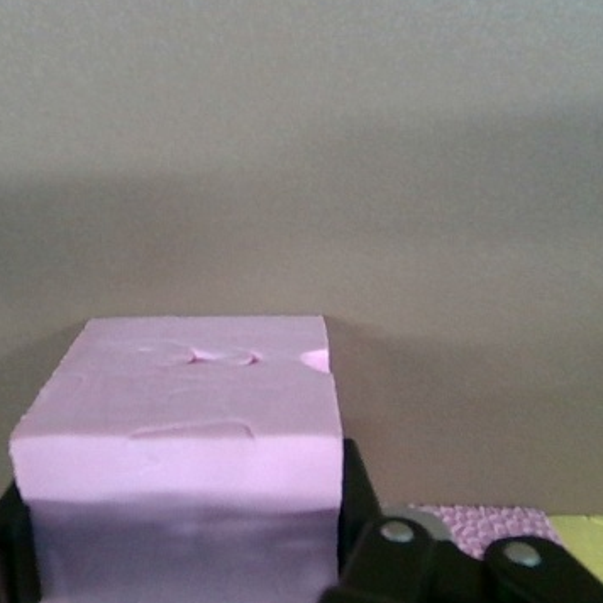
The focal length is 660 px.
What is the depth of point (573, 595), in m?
0.094
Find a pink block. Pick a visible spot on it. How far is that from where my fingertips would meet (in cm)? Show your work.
Where the fingertips would meet: at (198, 463), depth ≈ 16.4 cm
Pink block: at (178, 446), depth ≈ 11.9 cm
Forward = object depth - fingertip depth = 11.9 - 16.4 = -4.5 cm
Right of the fingertips ≈ -0.1 cm
Down from the fingertips ≈ -2.0 cm
Total distance = √(forward² + right² + down²) = √((-4.5)² + (-0.1)² + (-2.0)²) = 4.9 cm
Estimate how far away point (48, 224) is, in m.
0.171
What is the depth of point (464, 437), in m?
0.180
